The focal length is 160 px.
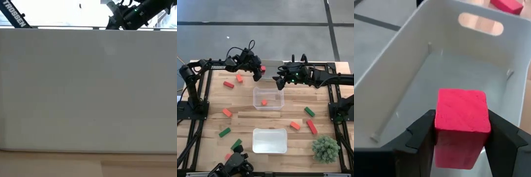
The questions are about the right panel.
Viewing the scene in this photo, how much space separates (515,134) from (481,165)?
4.65 inches

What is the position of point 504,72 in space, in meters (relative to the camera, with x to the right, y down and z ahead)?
(0.091, -0.024, 0.232)

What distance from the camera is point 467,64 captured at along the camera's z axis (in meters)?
0.238

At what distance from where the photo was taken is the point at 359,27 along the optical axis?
4.908ft

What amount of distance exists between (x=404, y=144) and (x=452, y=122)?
0.100 feet

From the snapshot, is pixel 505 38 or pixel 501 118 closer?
pixel 501 118

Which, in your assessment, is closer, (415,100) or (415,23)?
(415,23)

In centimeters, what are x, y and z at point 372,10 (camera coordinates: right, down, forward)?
(-72.5, -80.7, 164.1)

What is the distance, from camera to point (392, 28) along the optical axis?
1491 mm

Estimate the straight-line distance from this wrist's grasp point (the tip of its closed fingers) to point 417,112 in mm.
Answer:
97

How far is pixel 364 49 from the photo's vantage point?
1.348 meters

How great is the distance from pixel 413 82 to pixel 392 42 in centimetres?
7.6

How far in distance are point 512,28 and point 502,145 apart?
6.30 inches

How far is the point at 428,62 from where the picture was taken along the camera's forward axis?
0.237 m

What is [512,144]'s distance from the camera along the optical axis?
0.064 metres

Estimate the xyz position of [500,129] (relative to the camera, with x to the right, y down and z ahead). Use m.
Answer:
(0.028, 0.020, 0.076)

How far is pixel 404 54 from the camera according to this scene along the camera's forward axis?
17.7 centimetres

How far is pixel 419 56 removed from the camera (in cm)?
21.7

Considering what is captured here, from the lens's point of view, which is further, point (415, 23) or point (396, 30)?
point (396, 30)

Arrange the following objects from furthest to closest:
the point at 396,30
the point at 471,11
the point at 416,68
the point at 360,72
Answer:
the point at 396,30 > the point at 360,72 > the point at 416,68 > the point at 471,11

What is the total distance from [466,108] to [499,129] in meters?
0.021

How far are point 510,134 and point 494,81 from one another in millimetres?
164

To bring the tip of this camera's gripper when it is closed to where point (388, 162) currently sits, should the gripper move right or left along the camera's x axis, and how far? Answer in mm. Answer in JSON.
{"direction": "left", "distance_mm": 24}

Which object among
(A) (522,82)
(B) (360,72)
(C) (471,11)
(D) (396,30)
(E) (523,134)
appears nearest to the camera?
(E) (523,134)

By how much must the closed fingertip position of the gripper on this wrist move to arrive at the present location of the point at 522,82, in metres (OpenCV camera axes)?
(0.074, -0.026, 0.059)

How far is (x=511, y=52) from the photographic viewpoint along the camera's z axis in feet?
0.674

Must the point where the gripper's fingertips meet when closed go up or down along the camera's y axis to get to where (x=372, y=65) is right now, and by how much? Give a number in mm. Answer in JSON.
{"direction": "up", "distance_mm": 40}
